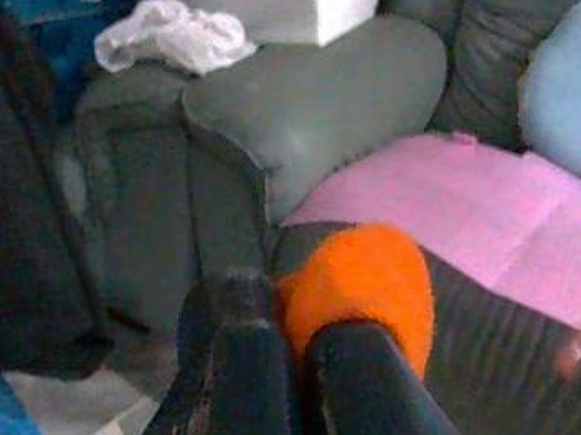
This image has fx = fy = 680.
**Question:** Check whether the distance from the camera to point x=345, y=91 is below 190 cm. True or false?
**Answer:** true

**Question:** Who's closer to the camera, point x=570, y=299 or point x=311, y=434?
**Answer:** point x=311, y=434

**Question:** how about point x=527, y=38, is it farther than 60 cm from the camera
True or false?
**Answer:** true

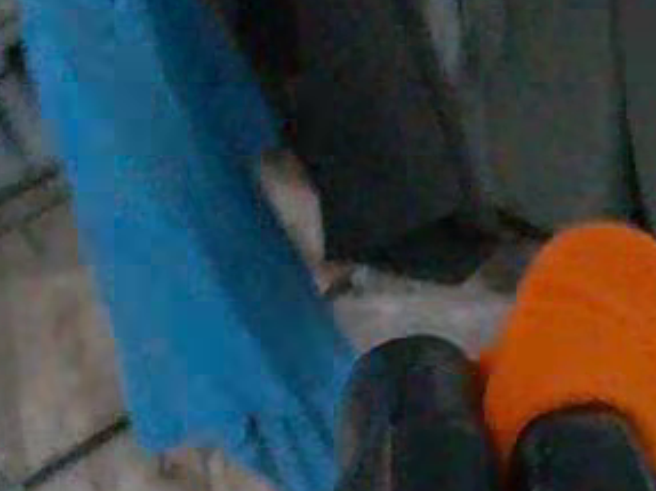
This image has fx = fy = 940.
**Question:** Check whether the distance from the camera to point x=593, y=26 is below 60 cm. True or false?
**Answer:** false

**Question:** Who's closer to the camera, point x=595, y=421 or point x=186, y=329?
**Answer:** point x=595, y=421

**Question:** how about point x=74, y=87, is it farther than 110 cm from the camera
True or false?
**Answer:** false

